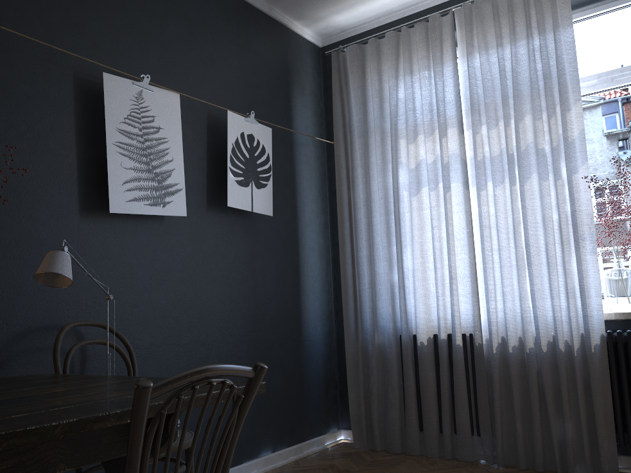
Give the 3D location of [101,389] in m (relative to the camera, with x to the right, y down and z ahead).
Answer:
(-0.59, 0.42, 1.55)

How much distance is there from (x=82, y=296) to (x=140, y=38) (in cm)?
137

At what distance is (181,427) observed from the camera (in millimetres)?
2882

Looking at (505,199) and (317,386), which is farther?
(317,386)

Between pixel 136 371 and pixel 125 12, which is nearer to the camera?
pixel 136 371

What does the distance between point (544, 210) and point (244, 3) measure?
2.27 metres

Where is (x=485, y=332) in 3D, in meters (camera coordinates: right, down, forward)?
(0.99, 0.56, 3.33)

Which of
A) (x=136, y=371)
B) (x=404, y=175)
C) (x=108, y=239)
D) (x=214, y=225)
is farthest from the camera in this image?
(x=404, y=175)

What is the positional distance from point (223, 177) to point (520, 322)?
190 cm

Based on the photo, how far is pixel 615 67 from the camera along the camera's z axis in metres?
3.42

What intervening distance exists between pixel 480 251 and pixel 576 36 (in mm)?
1487

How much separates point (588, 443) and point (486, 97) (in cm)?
200

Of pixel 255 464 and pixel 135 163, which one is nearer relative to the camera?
pixel 135 163

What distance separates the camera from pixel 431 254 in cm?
362

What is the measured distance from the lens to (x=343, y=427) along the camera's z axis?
4.03 metres

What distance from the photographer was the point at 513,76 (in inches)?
131

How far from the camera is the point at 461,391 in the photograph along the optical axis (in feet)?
11.0

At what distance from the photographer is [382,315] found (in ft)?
12.4

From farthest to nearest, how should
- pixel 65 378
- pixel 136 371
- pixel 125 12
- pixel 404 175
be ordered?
pixel 404 175 → pixel 125 12 → pixel 136 371 → pixel 65 378

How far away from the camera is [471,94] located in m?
3.46

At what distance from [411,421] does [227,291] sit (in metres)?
1.41

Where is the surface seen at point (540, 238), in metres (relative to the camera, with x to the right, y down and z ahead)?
(1.26, 0.01, 3.21)

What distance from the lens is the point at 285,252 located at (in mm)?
3764
